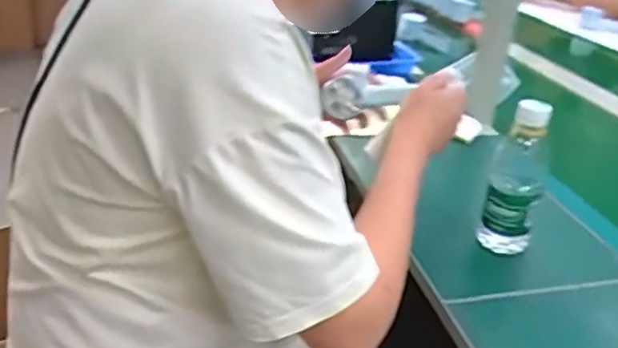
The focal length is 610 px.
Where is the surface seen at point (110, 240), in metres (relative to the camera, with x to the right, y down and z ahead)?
(-0.165, 0.055, 0.509)

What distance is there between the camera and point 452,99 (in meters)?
0.743

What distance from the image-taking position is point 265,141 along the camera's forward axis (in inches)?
19.13

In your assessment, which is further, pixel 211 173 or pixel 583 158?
pixel 583 158

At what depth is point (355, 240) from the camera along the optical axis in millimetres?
519

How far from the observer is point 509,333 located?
660 mm

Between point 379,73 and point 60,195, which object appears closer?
point 60,195

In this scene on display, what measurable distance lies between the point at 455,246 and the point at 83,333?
473 mm

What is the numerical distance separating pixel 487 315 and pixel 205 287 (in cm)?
30.6

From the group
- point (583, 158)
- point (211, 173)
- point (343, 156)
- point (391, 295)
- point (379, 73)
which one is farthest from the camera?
point (583, 158)

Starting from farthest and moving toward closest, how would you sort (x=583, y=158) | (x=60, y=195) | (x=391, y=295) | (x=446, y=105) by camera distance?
(x=583, y=158) → (x=446, y=105) → (x=391, y=295) → (x=60, y=195)

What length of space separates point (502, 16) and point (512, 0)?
30mm

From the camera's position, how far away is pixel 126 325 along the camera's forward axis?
1.764 feet

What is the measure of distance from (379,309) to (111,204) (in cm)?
25.3

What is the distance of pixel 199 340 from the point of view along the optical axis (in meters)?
0.568

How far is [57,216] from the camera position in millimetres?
513

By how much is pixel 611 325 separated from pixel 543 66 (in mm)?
1253

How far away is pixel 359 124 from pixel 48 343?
47.8 centimetres

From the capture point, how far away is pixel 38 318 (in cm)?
54.9

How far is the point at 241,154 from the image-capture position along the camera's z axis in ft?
1.573

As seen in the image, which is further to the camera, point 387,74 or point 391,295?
point 387,74

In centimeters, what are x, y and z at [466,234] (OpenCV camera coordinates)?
(20.5, 7.9, 79.6)

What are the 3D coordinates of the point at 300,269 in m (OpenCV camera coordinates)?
(-0.007, 0.077, 0.499)
